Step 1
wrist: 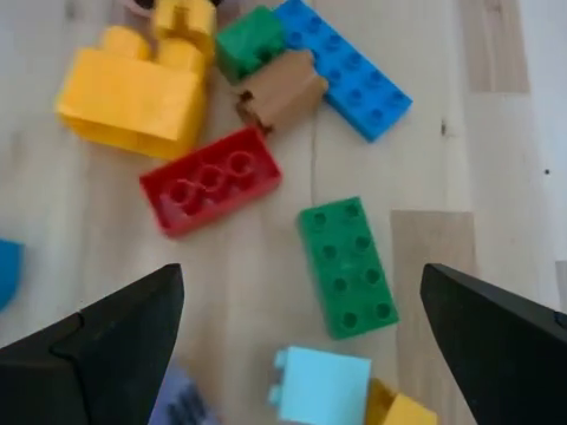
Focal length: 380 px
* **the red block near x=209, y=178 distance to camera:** 19.1cm.
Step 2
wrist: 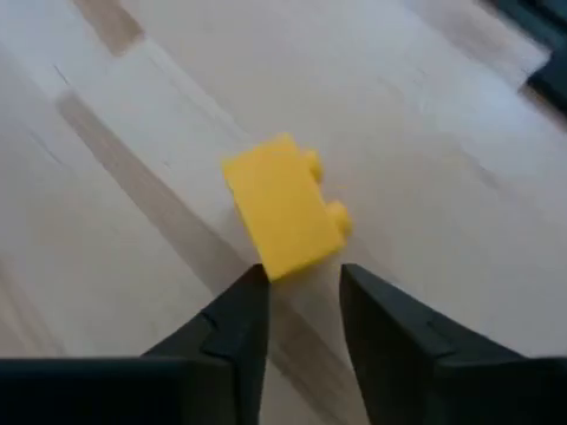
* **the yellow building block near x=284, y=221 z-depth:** 9.0cm.
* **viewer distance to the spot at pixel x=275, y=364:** 11.1cm.
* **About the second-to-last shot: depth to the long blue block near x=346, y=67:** 21.8cm.
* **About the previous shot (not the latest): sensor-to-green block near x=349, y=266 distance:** 18.3cm.
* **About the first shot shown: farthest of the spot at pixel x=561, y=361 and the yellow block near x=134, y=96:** The yellow block near x=134, y=96.
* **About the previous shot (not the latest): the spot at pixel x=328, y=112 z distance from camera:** 22.3cm.
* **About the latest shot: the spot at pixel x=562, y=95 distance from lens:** 12.8cm.
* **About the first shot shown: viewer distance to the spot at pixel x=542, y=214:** 21.7cm.
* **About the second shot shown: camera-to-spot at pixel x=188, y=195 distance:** 12.7cm.
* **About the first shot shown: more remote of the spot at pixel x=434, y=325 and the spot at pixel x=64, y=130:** The spot at pixel x=64, y=130.
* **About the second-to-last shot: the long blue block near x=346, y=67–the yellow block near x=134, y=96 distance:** 11.6cm.
